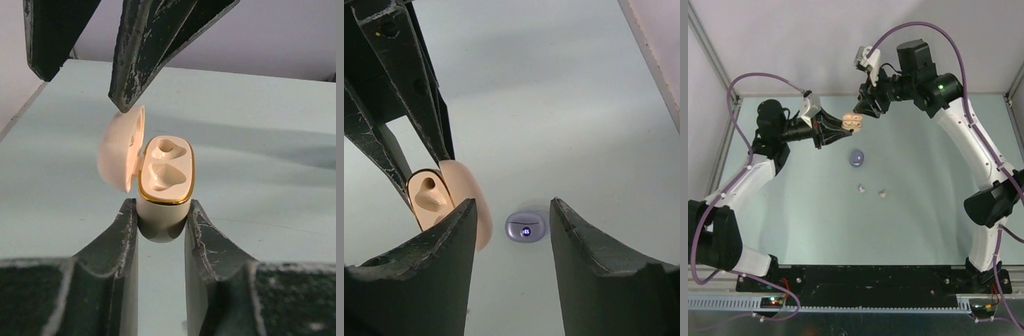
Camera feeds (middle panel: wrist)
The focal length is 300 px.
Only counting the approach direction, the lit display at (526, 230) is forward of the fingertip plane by 13.8 centimeters.
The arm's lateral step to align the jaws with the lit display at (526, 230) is 1.8 centimeters to the right.
